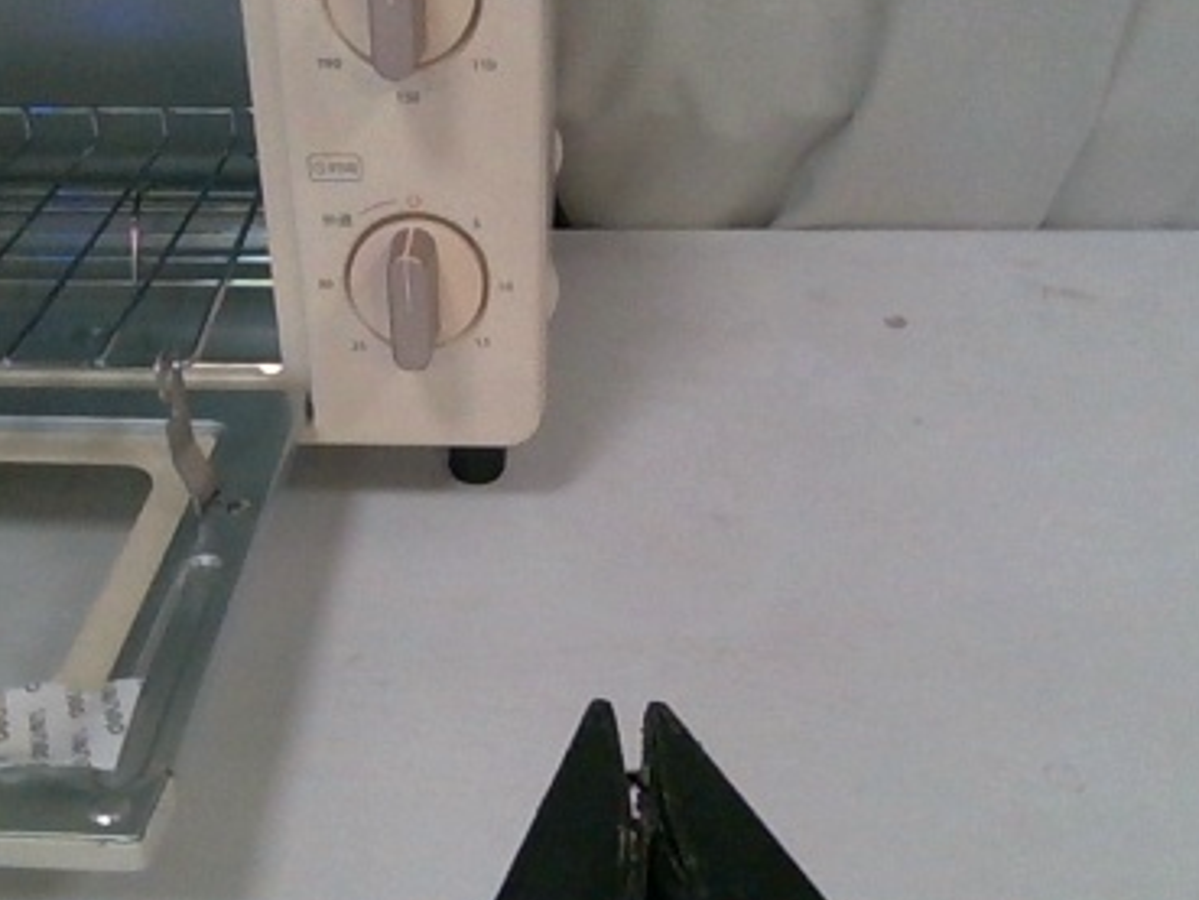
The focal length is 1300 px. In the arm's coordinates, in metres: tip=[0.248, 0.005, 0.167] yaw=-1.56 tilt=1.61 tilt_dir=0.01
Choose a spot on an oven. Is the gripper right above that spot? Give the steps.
Oven: pixel (407, 138)
Going straight down, the gripper lands: below the image
Gap right in the image: about -0.028 m
Gap up in the image: about 0.230 m
Image right, in the arm's axes = (cos(yaw), sin(yaw)) = (cos(-1.56), sin(-1.56)) = (0.011, -1.000)
Image up, in the arm's axes = (-sin(yaw), cos(yaw)) = (1.000, 0.011)
Move = gap right * image right + gap up * image up = -0.028 * (0.011, -1.000) + 0.230 * (1.000, 0.011) = (0.230, 0.031) m
Goal = tip + move = (0.248, 0.005) + (0.230, 0.031) = (0.478, 0.036) m
Distance to move = sqrt(0.230^2 + 0.031^2) = 0.232 m
Lined up (within 0.02 m)? 0.232 >= 0.02, so no
